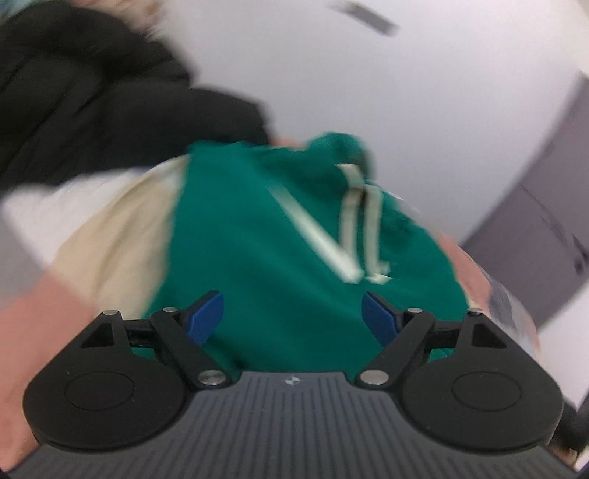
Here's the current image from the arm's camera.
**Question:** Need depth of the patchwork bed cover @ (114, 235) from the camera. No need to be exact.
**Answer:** 240mm

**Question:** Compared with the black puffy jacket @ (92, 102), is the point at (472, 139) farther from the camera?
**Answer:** yep

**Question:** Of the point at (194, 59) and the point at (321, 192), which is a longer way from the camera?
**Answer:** the point at (194, 59)

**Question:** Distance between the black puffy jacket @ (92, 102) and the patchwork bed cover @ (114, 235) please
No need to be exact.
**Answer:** 211mm

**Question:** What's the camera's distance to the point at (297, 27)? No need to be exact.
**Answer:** 1163mm

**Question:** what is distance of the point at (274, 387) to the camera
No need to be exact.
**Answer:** 58mm

